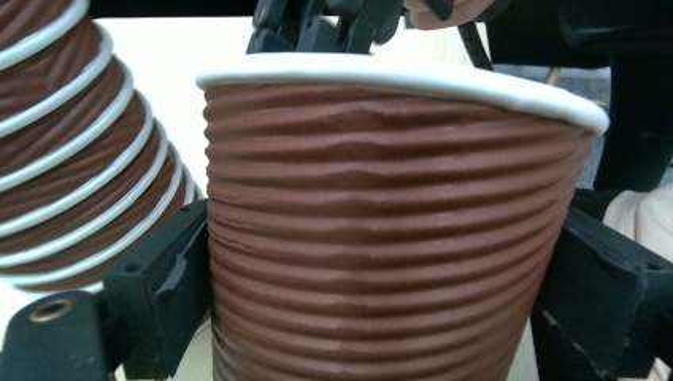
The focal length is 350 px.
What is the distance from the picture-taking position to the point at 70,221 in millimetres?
122

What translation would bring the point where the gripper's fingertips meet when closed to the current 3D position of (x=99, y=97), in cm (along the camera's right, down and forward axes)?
(-9.1, -3.9, 0.3)

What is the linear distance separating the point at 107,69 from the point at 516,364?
22.5 cm

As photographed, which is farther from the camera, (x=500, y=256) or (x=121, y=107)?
(x=121, y=107)

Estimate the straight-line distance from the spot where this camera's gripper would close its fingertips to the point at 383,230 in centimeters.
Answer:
6.5

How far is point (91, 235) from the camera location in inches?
5.02

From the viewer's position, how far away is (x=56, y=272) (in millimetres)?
130

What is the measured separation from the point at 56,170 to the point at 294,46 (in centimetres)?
9.3

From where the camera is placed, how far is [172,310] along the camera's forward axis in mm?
65

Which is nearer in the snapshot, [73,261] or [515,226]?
[515,226]

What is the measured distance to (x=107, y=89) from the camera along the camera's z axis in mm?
120

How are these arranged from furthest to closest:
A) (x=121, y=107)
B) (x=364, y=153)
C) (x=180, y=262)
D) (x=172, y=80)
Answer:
1. (x=172, y=80)
2. (x=121, y=107)
3. (x=180, y=262)
4. (x=364, y=153)

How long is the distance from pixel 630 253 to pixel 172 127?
352 mm

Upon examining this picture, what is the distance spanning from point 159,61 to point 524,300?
479 millimetres

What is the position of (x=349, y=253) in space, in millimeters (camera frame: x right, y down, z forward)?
(2, 9, 50)

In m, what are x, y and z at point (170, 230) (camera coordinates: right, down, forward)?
(-0.036, 0.009, 0.075)

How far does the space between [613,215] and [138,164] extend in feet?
0.94

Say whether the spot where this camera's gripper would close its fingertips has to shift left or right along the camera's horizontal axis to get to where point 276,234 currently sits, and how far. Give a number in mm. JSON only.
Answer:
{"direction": "left", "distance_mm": 19}

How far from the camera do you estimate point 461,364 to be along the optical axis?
58 mm

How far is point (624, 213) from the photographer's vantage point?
0.765 ft

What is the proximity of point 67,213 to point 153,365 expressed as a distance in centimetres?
8.5

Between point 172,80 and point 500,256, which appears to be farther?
point 172,80

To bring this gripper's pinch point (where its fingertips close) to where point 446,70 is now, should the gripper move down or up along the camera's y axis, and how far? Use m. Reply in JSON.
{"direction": "up", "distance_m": 0.023}

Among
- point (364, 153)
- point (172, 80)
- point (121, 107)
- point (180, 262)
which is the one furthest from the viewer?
point (172, 80)

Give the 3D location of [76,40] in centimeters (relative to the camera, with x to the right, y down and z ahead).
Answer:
(-8.2, -4.8, 10.8)

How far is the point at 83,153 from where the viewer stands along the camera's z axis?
11.5cm

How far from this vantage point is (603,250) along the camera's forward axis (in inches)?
2.52
